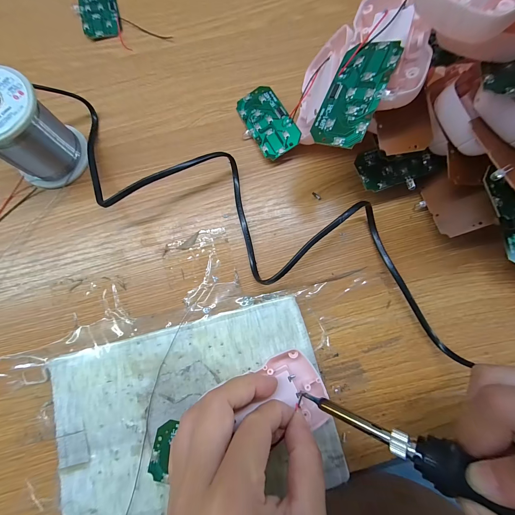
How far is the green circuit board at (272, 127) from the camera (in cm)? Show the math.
Edge pixels: (248, 93), (287, 151)
Actual size ≈ 6.5 cm
Size in the image = √((287 - 248)² + (151 - 93)²) = 70 px
Focal length ≈ 250 px
Distance from the camera = focal length · actual size / size in the image = 250 · 6.5 / 70 = 23.2 cm
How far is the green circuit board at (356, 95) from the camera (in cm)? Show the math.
Edge pixels: (380, 41), (331, 146)
Actual size ≈ 7.8 cm
Size in the image = √((380 - 331)² + (146 - 41)²) = 116 px
Distance from the camera = focal length · actual size / size in the image = 250 · 7.8 / 116 = 16.8 cm
